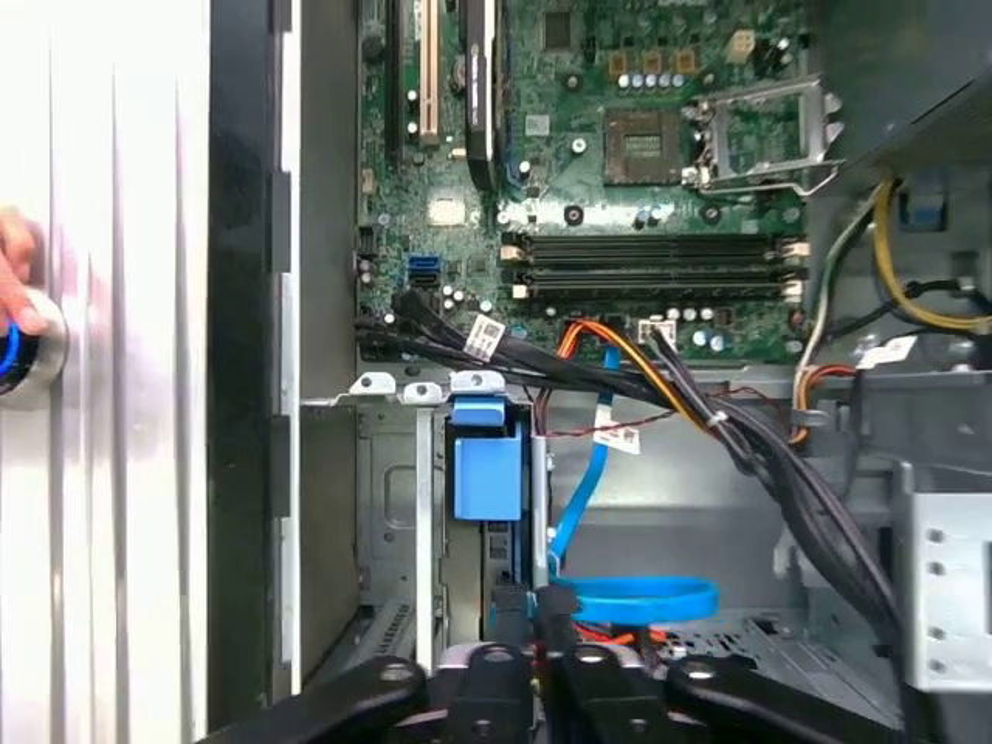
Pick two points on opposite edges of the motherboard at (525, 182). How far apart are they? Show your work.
Physical size ≈ 21.9 cm
Edge pixels: (360, 182), (764, 182)
Apparent size = 764 - 360 = 404 px
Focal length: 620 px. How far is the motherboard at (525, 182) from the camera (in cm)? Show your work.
Depth = focal length · physical size / apparent size = 620 · 21.9 / 404 = 33.6 cm
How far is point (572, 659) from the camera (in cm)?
11.6
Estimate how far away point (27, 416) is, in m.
0.371
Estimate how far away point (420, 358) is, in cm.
35.0
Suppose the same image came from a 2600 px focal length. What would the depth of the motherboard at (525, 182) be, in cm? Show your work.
Depth = focal length · physical size / apparent size = 2600 · 21.9 / 404 = 140.9 cm
